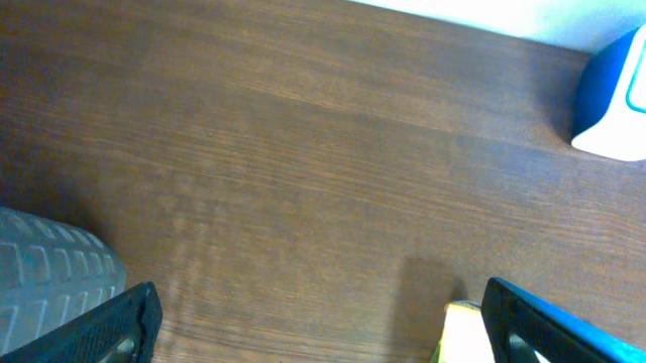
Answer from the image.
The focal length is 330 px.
Give the lateral move that would center the gripper on the glowing blue-rimmed scanner located at (611, 95). In meters, please.
It comes to 0.303 m right.

How far forward of the tool tip is the glowing blue-rimmed scanner located at (611, 95), along the tool axis? In meters, please.
Around 0.279 m to go.

